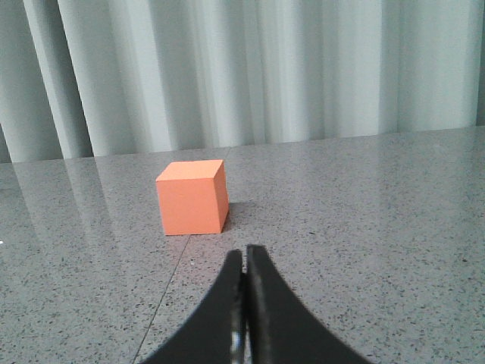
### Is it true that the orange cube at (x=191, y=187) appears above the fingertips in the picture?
Yes.

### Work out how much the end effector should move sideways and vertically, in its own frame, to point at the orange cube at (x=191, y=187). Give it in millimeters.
The alignment correction needed for the orange cube at (x=191, y=187) in the gripper's own frame is 54 millimeters to the left and 73 millimeters down.

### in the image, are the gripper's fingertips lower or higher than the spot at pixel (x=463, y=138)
In the image, the gripper's fingertips appear lower than the spot at pixel (x=463, y=138).

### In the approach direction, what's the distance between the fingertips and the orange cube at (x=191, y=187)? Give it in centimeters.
In the pointing direction, the distance still to close between the jaws and the orange cube at (x=191, y=187) is 24.5 centimeters.

